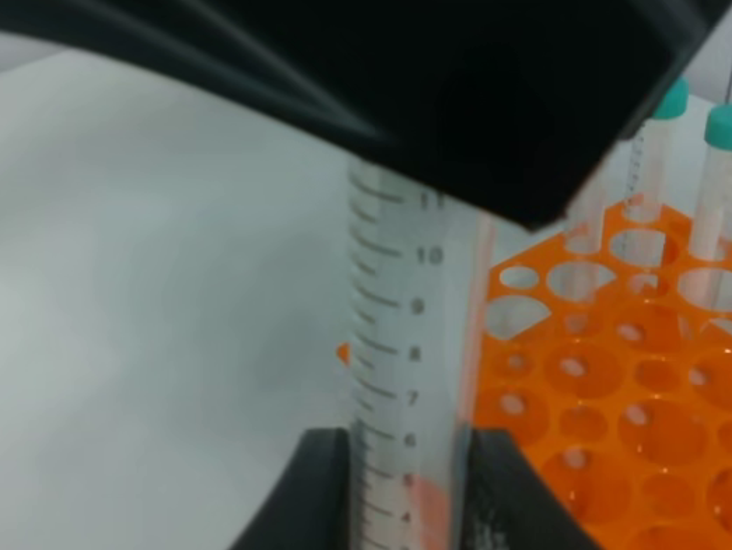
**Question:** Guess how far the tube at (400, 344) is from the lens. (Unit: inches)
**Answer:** I'd estimate 4.0in.

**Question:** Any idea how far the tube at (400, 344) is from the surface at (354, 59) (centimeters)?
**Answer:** The distance is about 3.9cm.

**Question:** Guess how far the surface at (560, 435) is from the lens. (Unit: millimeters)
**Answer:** It's roughly 306mm from the lens.

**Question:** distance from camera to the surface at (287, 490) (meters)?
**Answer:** Looks like 0.101m.

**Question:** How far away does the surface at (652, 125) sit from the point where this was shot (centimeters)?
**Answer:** 34.9cm.

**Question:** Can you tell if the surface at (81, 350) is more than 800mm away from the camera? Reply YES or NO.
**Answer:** NO

